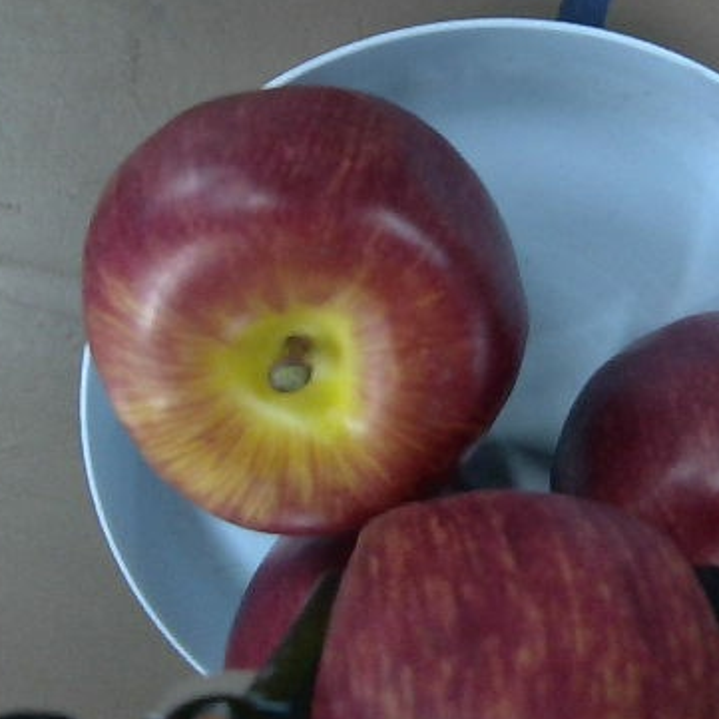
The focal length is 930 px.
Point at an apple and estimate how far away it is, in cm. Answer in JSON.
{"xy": [303, 301], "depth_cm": 14.2}
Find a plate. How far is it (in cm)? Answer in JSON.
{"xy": [658, 196], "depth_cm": 20.2}
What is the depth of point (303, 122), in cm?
15.0
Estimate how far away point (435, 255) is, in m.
0.143
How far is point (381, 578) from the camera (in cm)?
12.5
